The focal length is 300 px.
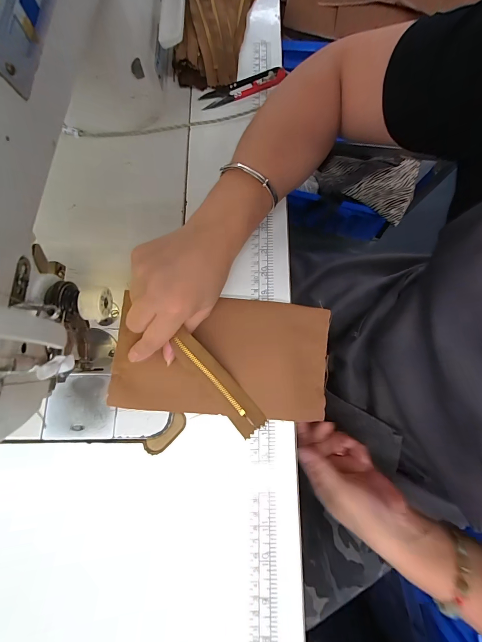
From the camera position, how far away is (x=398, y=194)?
2.257ft

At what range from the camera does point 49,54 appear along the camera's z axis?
15.0cm

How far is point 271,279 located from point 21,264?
0.21 metres

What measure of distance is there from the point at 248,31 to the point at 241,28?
0.072 ft

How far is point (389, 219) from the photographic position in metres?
0.72

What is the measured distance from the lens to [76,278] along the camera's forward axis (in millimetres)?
311

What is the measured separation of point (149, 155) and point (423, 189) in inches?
27.80

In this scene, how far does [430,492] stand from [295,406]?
0.855 ft

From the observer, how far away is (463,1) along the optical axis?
15.22 inches

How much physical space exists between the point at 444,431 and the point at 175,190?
13.94 inches

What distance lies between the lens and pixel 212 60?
1.067 feet

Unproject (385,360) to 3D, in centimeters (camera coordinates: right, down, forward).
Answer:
(17.5, 4.4, 36.3)

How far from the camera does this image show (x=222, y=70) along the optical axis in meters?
0.33

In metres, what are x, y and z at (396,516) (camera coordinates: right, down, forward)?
(0.156, 0.191, 0.315)

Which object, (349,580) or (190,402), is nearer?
(190,402)

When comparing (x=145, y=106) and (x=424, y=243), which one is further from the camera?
(x=424, y=243)

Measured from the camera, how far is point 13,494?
15.39 inches

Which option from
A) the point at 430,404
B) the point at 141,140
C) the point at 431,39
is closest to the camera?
the point at 431,39

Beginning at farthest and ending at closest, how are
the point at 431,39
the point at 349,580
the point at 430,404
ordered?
the point at 349,580
the point at 430,404
the point at 431,39

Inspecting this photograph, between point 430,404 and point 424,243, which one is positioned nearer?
point 430,404

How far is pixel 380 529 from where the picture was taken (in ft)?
1.02

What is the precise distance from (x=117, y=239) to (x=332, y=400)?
1.130ft

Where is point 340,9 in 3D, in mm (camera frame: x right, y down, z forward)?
(155, -488, 419)
